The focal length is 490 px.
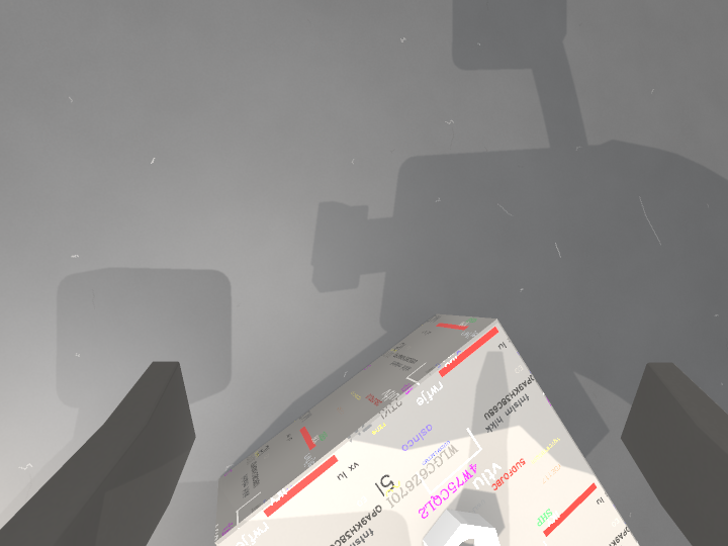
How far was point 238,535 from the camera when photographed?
0.131 metres

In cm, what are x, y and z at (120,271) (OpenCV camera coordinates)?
(-8.6, -0.1, 17.2)

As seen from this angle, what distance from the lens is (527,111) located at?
0.219 meters

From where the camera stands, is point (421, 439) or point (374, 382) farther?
point (374, 382)

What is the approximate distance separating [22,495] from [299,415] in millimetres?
94

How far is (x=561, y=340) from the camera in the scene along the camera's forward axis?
0.218 metres

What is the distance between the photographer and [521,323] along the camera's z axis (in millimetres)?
213

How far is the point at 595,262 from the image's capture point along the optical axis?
0.738 ft

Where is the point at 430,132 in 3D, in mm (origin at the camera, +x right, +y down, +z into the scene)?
(28, -59, 206)

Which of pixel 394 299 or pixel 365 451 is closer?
pixel 365 451

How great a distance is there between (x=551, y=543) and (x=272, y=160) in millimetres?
165

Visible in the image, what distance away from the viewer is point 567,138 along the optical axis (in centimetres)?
22.4

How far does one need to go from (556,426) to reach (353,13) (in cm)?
17.5

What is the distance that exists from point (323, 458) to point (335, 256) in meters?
0.080

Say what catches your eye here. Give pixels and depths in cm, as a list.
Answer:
- box (423, 455): 14.6 cm

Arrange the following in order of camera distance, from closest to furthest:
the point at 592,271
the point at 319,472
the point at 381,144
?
the point at 319,472
the point at 381,144
the point at 592,271

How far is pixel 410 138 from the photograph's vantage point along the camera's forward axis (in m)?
0.204

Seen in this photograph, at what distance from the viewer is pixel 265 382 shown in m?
0.183
